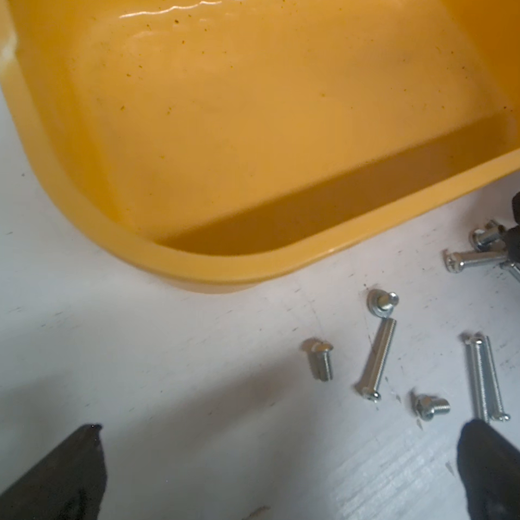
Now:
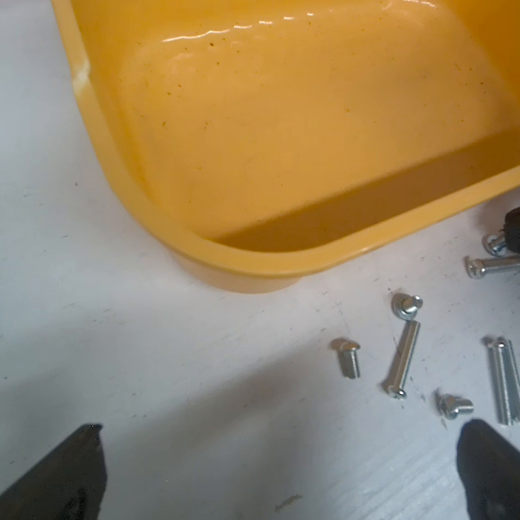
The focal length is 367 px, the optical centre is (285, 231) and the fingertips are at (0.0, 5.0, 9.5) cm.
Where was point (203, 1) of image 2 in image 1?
out of view
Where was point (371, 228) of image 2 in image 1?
[346, 223]
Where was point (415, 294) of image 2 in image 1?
[391, 291]
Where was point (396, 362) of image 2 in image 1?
[371, 362]
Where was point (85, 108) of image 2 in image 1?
[9, 91]
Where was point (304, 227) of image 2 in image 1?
[275, 222]
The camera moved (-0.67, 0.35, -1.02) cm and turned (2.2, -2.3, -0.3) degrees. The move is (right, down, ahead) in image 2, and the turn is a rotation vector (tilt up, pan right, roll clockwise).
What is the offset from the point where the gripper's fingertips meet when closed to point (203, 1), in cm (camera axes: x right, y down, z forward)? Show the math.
Same point in image 1: out of view, so can't triangulate
Depth ≈ 19.2 cm
Right of the camera ≈ -4.3 cm
Down from the camera ≈ -11.3 cm
Offset = (right, down, depth) − fingertips = (-4.3, -11.3, 19.2) − (0.0, 5.0, 9.5) = (-4.3, -16.3, 9.7) cm
Between the fingers? no
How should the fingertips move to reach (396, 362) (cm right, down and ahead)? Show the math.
Same point in image 1: (371, 362)
Lens distortion: small
Corrected for the turn = (371, 362) rotated by (-2.2, 2.3, 0.3) degrees = (387, 380)
Parallax in y = 380 − 362 = 18 px
Pixels from centre = 380 − 231 = 149 px
Depth = (focal length × move down − pixels from centre × move ahead) / parallax = (367 × 0.35 − 149 × (-1.02)) / 18 = (128.45 − (-151.98)) / 18 = 280.43 / 18 = 15.6 cm
Right of the camera ≈ 4.7 cm
Down from the camera ≈ 5.2 cm
Offset = (right, down, depth) − fingertips = (4.7, 5.2, 15.6) − (0.0, 5.0, 9.5) = (4.7, 0.2, 6.1) cm
Between the fingers? no
